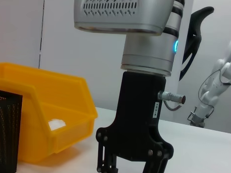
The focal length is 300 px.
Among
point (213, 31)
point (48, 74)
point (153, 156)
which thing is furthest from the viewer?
point (213, 31)

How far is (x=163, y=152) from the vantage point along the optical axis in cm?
29.1

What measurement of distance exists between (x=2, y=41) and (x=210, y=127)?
2.09 m

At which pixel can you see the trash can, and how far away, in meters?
(37, 103), 0.401 meters

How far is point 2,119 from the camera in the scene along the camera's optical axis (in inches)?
14.26

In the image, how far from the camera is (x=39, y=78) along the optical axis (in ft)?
1.80

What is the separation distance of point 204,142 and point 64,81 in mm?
323

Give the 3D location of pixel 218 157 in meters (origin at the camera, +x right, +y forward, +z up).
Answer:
(0.189, 0.570, -0.132)

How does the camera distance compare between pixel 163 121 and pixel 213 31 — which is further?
pixel 213 31

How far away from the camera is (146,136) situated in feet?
0.97

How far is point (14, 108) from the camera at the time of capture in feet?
1.24

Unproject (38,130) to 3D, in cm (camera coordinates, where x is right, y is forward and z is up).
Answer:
(-10.6, 41.1, -6.0)

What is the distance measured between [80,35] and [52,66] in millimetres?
121

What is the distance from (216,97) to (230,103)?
0.66m

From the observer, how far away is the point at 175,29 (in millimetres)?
291

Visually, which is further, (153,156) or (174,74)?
(174,74)

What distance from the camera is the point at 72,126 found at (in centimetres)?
44.8

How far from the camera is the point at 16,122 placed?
0.39 m
